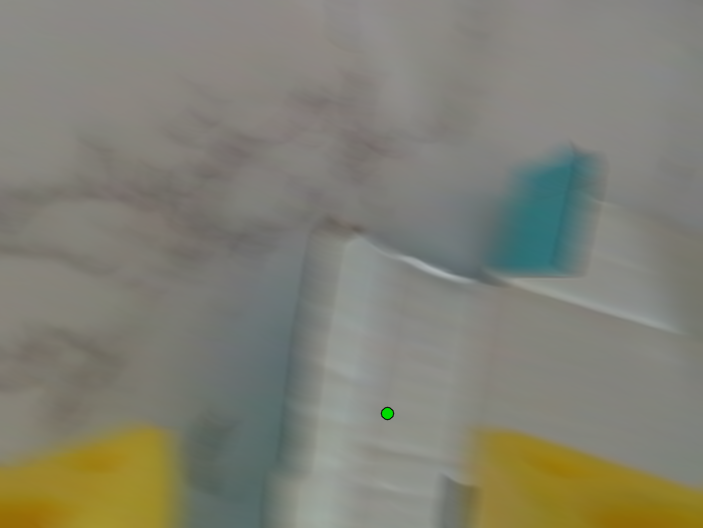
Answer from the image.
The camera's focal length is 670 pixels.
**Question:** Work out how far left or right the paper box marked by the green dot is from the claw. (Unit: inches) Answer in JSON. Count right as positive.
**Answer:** {"right_in": 0.5}

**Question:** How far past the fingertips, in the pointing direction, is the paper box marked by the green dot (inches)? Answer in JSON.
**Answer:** {"value_in": 1.6}

